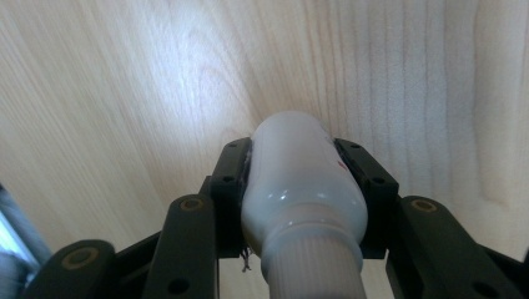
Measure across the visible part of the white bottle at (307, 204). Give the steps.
Physical span ≈ 3.2 cm
Edge pixels: (242, 204), (364, 204)
Span in pixels = 364 - 242 = 122 px
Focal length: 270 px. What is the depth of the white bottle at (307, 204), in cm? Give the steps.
Distance from the camera = focal length · physical span / span in pixels = 270 · 3.2 / 122 = 7.1 cm
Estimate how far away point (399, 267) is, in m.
0.069
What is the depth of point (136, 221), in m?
0.151
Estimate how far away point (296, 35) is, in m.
0.113
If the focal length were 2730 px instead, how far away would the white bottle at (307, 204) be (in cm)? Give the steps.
Distance from the camera = focal length · physical span / span in pixels = 2730 · 3.2 / 122 = 71.6 cm
